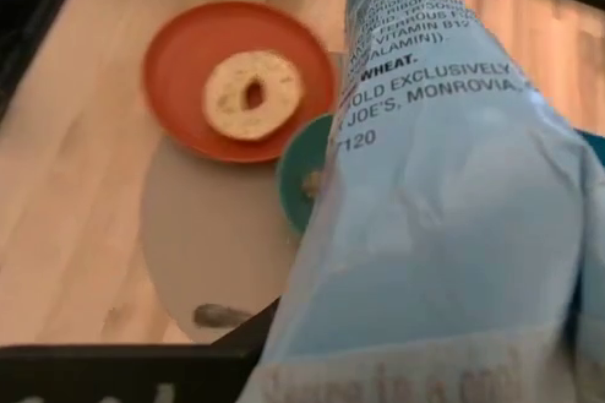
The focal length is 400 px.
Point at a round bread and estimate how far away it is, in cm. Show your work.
Location: (260, 67)
Edge pixels: (205, 96), (301, 96)
Apparent size = 301 - 205 = 96 px
Physical size: about 10.0 cm
Distance from the camera = focal length * physical size / apparent size = 400 * 10.0 / 96 = 41.7 cm
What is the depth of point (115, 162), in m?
0.392
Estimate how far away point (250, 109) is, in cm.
42.9
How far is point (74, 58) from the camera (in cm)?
41.8
